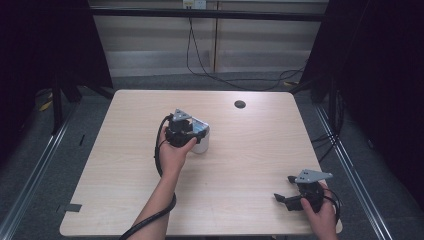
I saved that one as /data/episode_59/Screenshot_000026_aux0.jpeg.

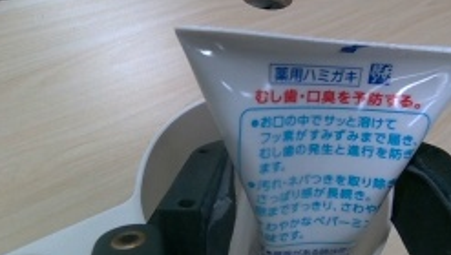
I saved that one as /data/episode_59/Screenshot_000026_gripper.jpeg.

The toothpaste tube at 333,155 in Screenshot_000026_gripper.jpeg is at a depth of 7.8 cm.
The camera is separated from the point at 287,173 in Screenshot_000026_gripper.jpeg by 8.0 cm.
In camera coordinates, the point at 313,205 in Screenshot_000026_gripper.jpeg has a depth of 8.1 cm.
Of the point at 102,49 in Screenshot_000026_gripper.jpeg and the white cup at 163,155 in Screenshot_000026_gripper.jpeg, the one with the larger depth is the point at 102,49 in Screenshot_000026_gripper.jpeg.
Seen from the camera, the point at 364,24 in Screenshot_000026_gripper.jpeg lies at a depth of 34.7 cm.
